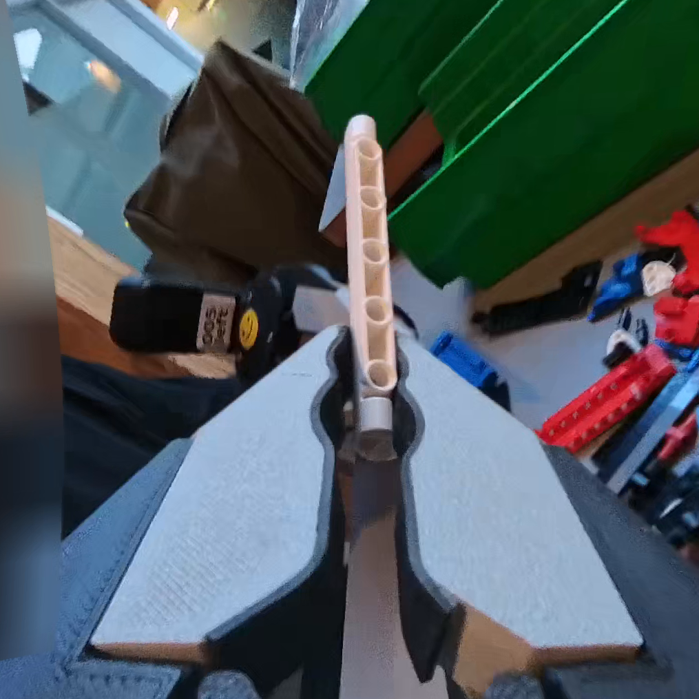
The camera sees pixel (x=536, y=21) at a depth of 47.2 cm.
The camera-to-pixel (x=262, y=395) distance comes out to 10.8 cm.
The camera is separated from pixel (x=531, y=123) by 33.3 cm.
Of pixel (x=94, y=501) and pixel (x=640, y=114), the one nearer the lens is pixel (x=640, y=114).
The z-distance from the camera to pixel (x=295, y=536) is 7.6 cm.
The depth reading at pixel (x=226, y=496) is 8.3 cm.
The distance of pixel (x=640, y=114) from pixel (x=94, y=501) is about 43.6 cm.
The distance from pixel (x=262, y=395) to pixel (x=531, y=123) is 29.3 cm.
